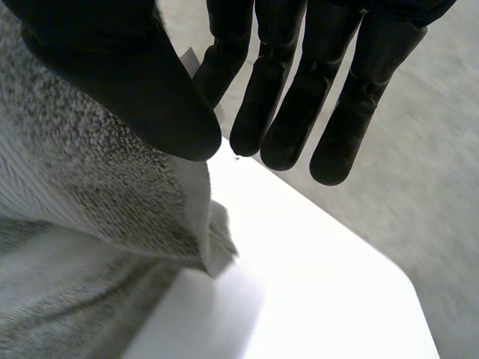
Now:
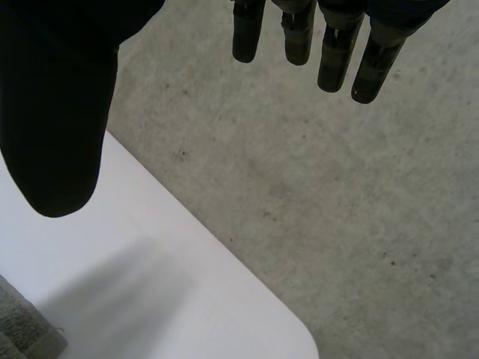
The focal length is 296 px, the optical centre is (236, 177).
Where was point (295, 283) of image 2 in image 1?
[381, 224]
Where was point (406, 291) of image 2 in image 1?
out of view
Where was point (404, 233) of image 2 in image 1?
out of view
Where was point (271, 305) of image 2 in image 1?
[360, 245]
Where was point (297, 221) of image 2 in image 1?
[375, 163]
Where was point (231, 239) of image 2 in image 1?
[312, 191]
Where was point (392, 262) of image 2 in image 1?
out of view
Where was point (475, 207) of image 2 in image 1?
out of view
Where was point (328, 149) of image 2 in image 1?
[397, 87]
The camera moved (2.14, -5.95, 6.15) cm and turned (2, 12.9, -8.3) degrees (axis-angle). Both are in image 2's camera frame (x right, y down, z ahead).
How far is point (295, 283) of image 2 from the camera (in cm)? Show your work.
In image 1: (381, 224)
Lens distortion: small
Without the rotation = (381, 224) rotated by (-2, -12.9, 8.3) degrees = (298, 245)
Disparity in y = 245 - 283 = -38 px
Pixels from centre = 245 - 177 = 68 px
Depth = (focal length * move down - pixels from centre * move ahead) / disparity = (296 * (-5.95) - 68 * 6.15) / (-38) = (-1761.2 - 418.2) / (-38) = -2179.4 / (-38) = 57.4 cm
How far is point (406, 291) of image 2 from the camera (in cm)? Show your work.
In image 1: out of view, so can't triangulate
Depth by eye ~ 55.2 cm
